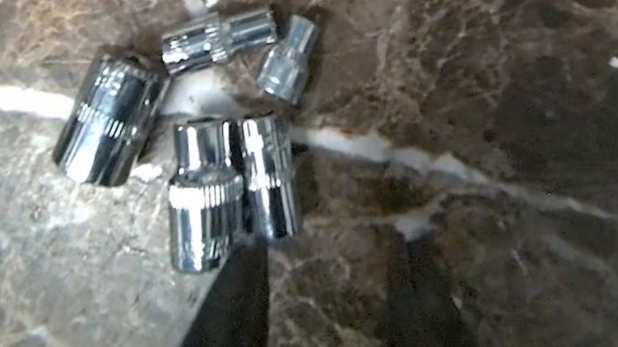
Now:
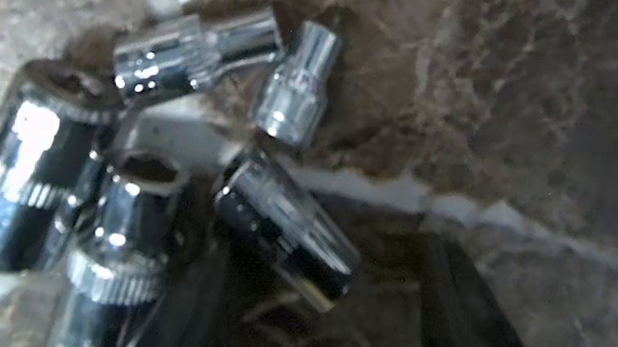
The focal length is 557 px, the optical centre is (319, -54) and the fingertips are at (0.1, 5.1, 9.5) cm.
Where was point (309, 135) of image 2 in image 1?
[296, 96]
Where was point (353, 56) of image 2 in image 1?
[330, 42]
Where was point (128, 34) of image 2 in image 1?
[171, 27]
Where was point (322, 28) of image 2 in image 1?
[306, 20]
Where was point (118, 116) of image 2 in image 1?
[164, 79]
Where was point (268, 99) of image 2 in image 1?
[266, 68]
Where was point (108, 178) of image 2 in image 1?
[158, 121]
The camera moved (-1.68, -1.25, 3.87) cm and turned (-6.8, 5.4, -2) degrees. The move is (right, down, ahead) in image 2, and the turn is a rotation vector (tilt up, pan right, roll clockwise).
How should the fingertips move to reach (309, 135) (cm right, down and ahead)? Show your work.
Match in image 1: (296, 96)
Lens distortion: small
Corrected for the turn = (296, 96) rotated by (6.8, -5.4, 2) degrees = (240, 26)
Parallax in y = 26 − 135 = -109 px
Pixels from centre = 26 − (-54) = 80 px
Depth = (focal length × move down − pixels from centre × move ahead) / parallax = (557 × (-1.25) − 80 × 3.87) / (-109) = (-696.25 − 309.6) / (-109) = -1005.85 / (-109) = 9.2 cm
Right of the camera ≈ -0.2 cm
Down from the camera ≈ 2.9 cm
Offset = (right, down, depth) − fingertips = (-0.2, 2.9, 9.2) − (0.1, 5.1, 9.5) = (-0.3, -2.2, -0.3) cm
If I closed now, would that point be between the fingertips? no
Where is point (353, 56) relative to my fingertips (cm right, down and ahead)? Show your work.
Match in image 1: (330, 42)
Lens distortion: small
Corrected for the turn = (330, 42) rotated by (6.8, -5.4, 2) degrees = (275, -25)
Parallax in y = -25 − 56 = -81 px
Pixels from centre = -25 − (-54) = 29 px
Depth = (focal length × move down − pixels from centre × move ahead) / parallax = (557 × (-1.25) − 29 × 3.87) / (-81) = (-696.25 − 112.23) / (-81) = -808.48 / (-81) = 10.0 cm
Right of the camera ≈ 0.6 cm
Down from the camera ≈ 1.8 cm
Offset = (right, down, depth) − fingertips = (0.6, 1.8, 10.0) − (0.1, 5.1, 9.5) = (0.5, -3.3, 0.5) cm
If I closed now, would that point be between the fingertips? no
